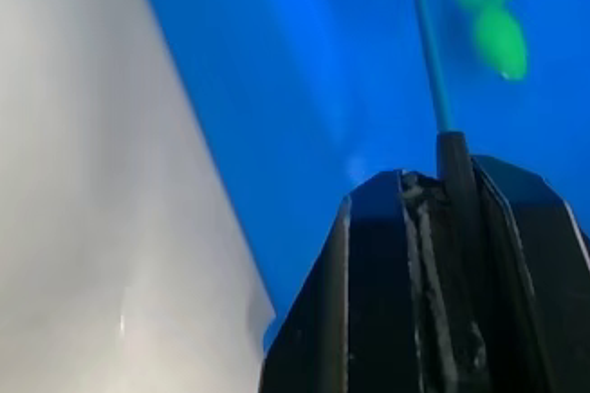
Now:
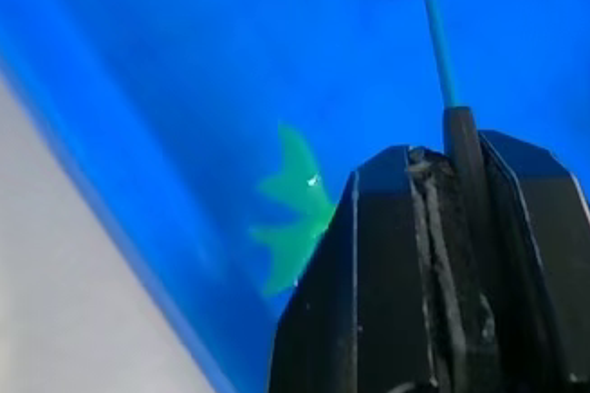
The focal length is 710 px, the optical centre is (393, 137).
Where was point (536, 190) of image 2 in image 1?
on the gripper
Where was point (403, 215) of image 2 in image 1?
on the gripper
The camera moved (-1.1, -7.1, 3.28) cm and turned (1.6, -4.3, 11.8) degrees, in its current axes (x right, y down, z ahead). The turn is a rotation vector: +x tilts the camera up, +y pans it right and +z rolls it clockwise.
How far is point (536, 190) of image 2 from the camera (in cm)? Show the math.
Same point in image 1: it moves with the camera, so can't triangulate
Depth by eye ≈ 7.3 cm
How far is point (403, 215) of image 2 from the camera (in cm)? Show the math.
Same point in image 1: it moves with the camera, so can't triangulate
Depth by eye ≈ 7.2 cm
